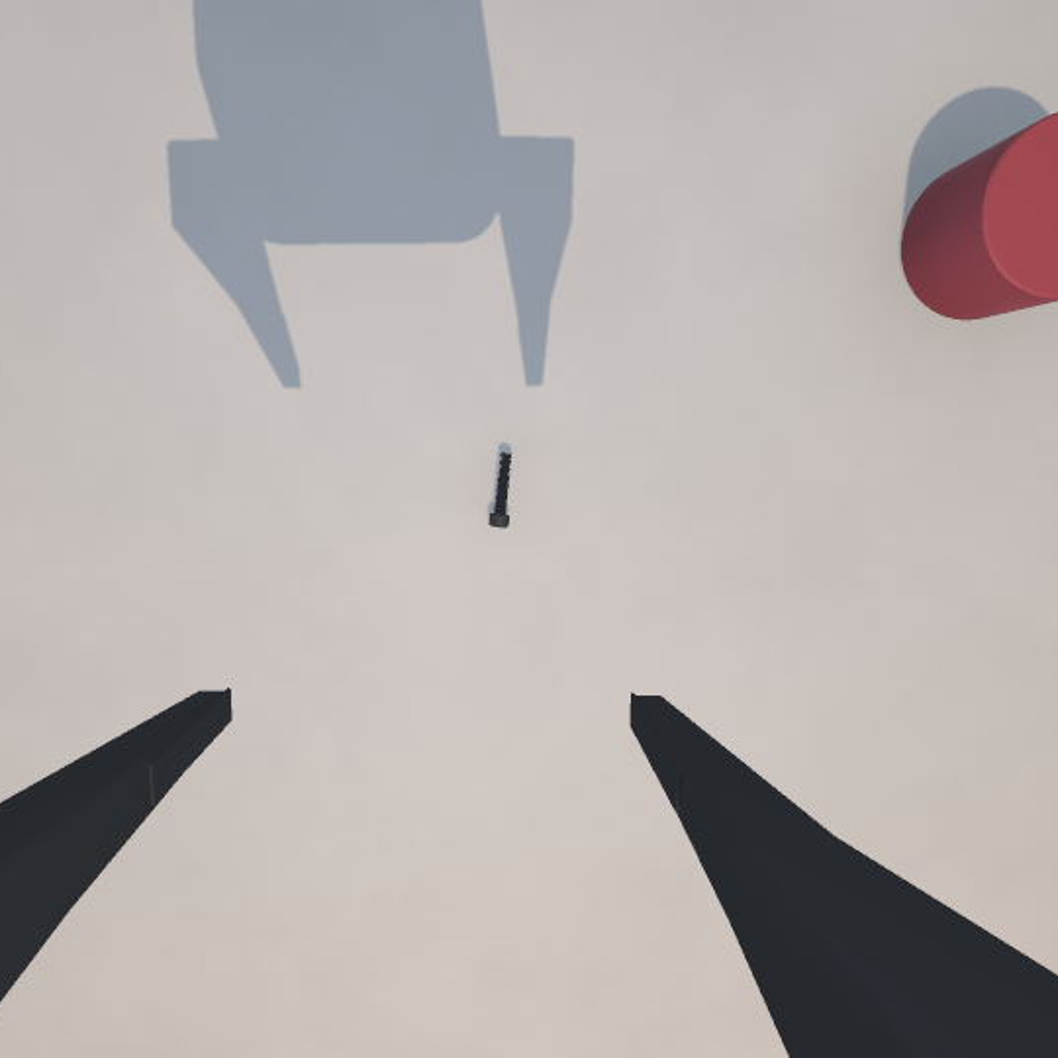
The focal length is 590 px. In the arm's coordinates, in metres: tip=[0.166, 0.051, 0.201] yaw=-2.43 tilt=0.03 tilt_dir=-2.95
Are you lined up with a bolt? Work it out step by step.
Bolt: pixel (502, 494)
Where the gripper would land: (448, 572)
Gap right in the picture ≈ 0.020 m
Gap up in the picture ≈ 0.031 m
Picture right, in the arm's axes = (cos(yaw), sin(yaw)) = (cos(-2.43), sin(-2.43)) = (-0.757, -0.653)
Picture up, in the arm's axes = (-sin(yaw), cos(yaw)) = (0.653, -0.757)
Move = gap right × picture right + gap up × picture up = 0.020 × (-0.757, -0.653) + 0.031 × (0.653, -0.757) = (0.005, -0.037) m
Target = tip + move = (0.166, 0.051) + (0.005, -0.037) = (0.171, 0.014) m
Distance to move = √(0.005² + (-0.037)²) = 0.037 m
Lined up (within 0.02 m)? 0.037 ≥ 0.02, so no
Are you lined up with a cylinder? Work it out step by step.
Cylinder: pixel (1033, 216)
Where the gripper would land: (448, 572)
Gap right in the picture ≈ 0.181 m
Gap up in the picture ≈ 0.121 m
Picture right, in the arm's axes = (cos(yaw), sin(yaw)) = (cos(-2.43), sin(-2.43)) = (-0.757, -0.653)
Picture up, in the arm's axes = (-sin(yaw), cos(yaw)) = (0.653, -0.757)
Move = gap right × picture right + gap up × picture up = 0.181 × (-0.757, -0.653) + 0.121 × (0.653, -0.757) = (-0.058, -0.210) m
Target = tip + move = (0.166, 0.051) + (-0.058, -0.210) = (0.108, -0.159) m
Distance to move = √((-0.058)² + (-0.210)²) = 0.218 m
Lined up (within 0.02 m)? 0.218 ≥ 0.02, so no
